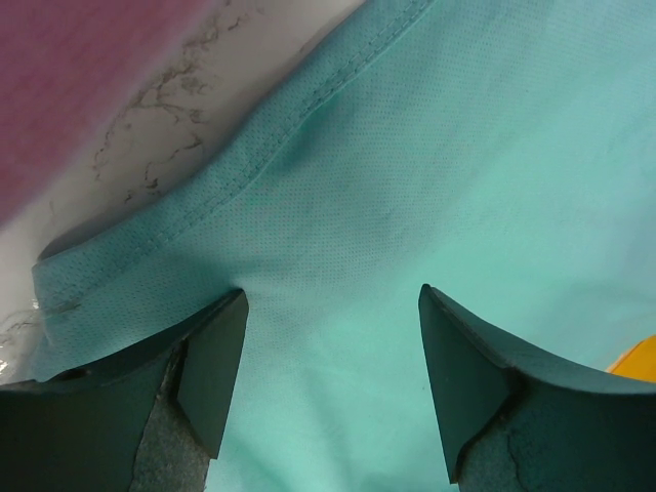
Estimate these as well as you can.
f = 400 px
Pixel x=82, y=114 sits 97 mm from the camera.
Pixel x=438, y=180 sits 170 mm from the camera.
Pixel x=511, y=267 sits 243 mm from the camera.
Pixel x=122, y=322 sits 128 mm from the camera.
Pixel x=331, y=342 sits 193 mm from the camera.
